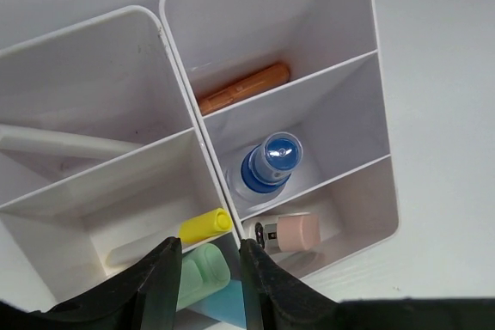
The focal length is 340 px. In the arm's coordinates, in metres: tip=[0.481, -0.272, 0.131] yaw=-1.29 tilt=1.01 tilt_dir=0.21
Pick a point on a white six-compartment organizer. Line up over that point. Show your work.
White six-compartment organizer: pixel (121, 74)
Going straight down, the gripper lands at: (207, 244)
Error right in the picture ≈ -0.043 m
Error up in the picture ≈ 0.085 m
Picture right, in the arm's axes = (cos(yaw), sin(yaw)) = (cos(-1.29), sin(-1.29)) = (0.277, -0.961)
Picture up, in the arm's axes = (-sin(yaw), cos(yaw)) = (0.961, 0.277)
Move = error right × picture right + error up × picture up = -0.043 × (0.277, -0.961) + 0.085 × (0.961, 0.277) = (0.070, 0.065) m
Goal = tip + move = (0.481, -0.272) + (0.070, 0.065) = (0.551, -0.207) m
Distance to move = √(0.070² + 0.065²) = 0.096 m
Lined up to begin with (within 0.02 m)? 0.096 ≥ 0.02, so no
